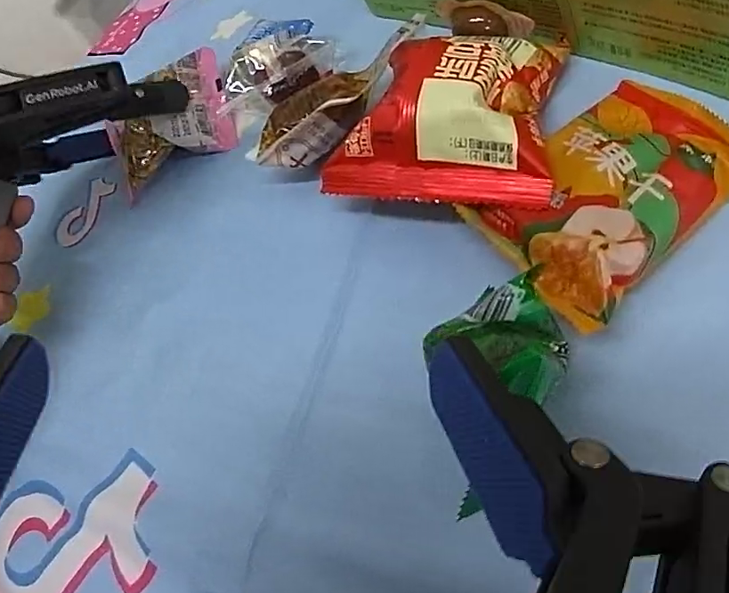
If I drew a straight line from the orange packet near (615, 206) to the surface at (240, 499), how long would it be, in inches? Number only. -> 5.9
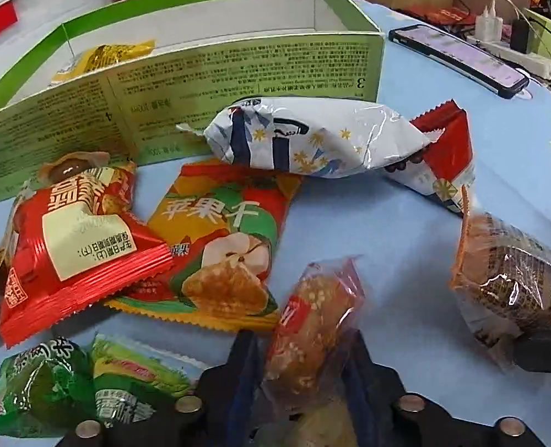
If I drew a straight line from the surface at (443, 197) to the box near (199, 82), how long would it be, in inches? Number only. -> 5.3
